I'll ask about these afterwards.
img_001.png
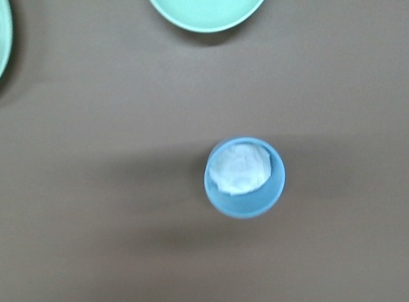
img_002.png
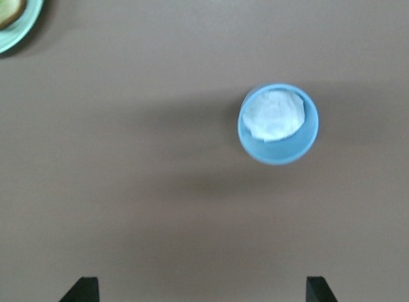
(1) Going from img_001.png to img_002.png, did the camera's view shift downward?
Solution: yes
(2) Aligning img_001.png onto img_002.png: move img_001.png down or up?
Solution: up
